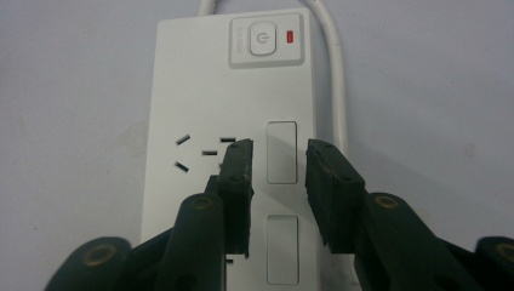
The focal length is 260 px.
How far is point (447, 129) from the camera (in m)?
0.137
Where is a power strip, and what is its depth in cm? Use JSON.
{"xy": [233, 93], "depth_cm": 13.4}
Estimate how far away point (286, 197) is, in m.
0.121
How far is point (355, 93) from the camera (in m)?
0.148
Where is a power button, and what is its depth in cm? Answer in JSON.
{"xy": [263, 29], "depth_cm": 13.6}
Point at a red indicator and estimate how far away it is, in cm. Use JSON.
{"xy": [290, 32], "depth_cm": 13.3}
